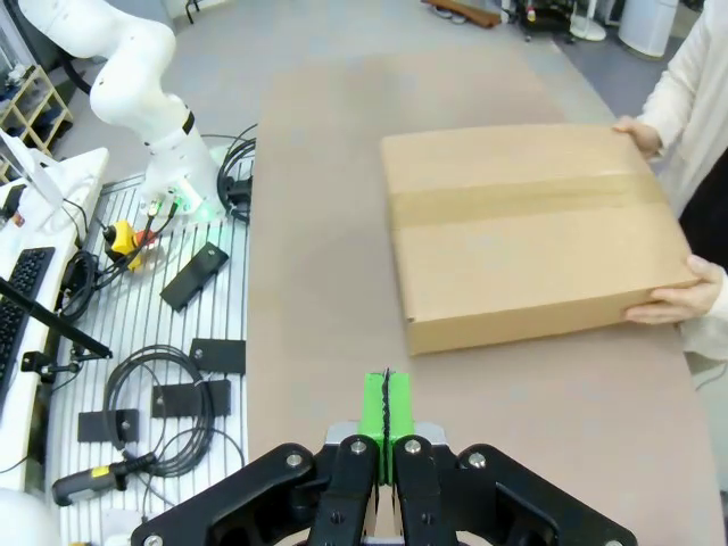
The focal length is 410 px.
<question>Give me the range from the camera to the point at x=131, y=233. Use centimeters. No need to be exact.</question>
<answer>78 centimeters</answer>
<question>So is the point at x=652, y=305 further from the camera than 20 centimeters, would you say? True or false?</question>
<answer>true</answer>
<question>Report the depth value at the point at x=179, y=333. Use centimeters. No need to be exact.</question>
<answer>71 centimeters</answer>
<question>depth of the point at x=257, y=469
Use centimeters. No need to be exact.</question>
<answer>9 centimeters</answer>
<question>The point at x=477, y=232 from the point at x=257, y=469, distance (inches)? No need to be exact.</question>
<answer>15 inches</answer>
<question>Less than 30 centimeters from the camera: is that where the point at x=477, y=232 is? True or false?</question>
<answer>false</answer>
